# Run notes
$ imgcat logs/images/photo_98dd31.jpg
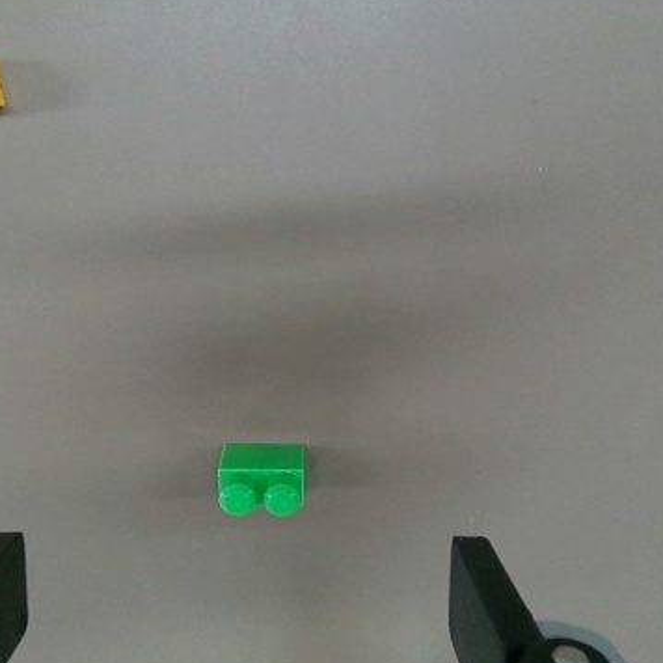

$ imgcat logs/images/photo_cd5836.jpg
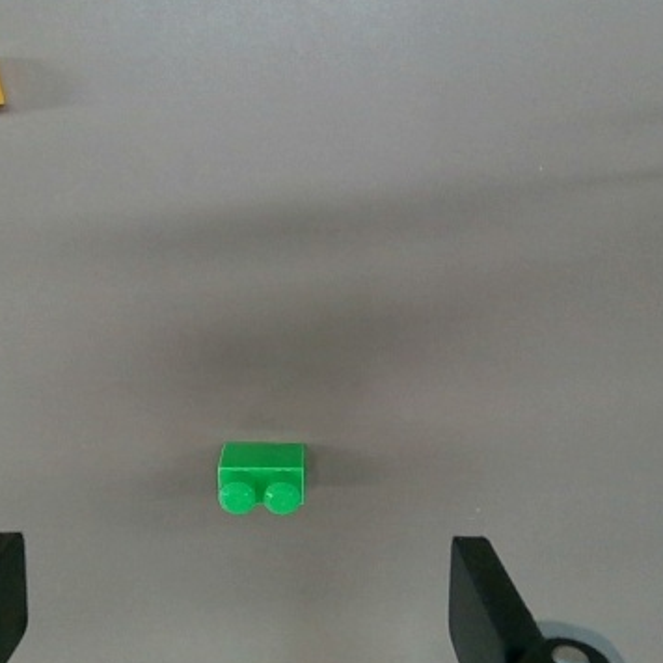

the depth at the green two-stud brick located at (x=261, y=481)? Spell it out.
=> Fifty-two centimetres.
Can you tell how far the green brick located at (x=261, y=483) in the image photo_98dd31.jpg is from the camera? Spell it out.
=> Fifty-two centimetres.
